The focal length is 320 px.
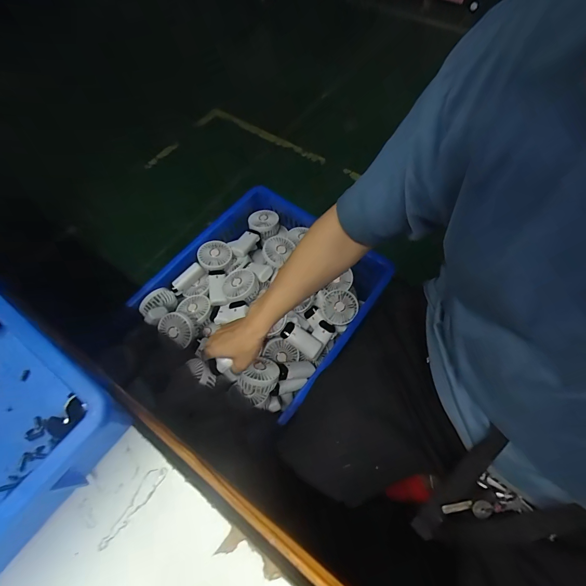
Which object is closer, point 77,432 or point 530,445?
point 77,432

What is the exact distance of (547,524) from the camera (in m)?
0.338

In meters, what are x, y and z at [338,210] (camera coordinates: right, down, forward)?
(0.063, -0.112, 0.432)

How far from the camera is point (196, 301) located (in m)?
0.829

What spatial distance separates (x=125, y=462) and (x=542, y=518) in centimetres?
43.3

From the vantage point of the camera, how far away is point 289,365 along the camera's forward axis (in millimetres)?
750

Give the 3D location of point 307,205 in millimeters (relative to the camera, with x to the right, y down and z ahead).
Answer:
(82, -480, 1747)

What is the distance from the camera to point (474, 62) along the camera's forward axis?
0.705ft

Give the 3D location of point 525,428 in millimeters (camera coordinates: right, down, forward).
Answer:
(235, 137, 320)

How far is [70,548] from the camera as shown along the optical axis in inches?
10.19

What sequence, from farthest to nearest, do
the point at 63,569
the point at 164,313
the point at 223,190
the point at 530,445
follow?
the point at 223,190
the point at 164,313
the point at 530,445
the point at 63,569

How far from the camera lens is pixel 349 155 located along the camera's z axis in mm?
1757

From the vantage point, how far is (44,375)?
315 mm

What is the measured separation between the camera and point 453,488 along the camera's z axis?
0.392 metres

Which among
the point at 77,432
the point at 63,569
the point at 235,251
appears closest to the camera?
the point at 77,432

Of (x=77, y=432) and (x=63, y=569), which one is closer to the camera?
(x=77, y=432)

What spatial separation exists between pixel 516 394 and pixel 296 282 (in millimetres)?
294

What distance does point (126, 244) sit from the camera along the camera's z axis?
4.727 ft

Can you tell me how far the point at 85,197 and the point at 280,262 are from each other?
0.919 meters

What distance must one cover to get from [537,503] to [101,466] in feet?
1.475

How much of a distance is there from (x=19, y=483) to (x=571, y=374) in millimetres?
479

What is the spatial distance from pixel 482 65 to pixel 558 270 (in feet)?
0.493

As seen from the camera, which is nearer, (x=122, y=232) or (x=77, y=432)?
(x=77, y=432)
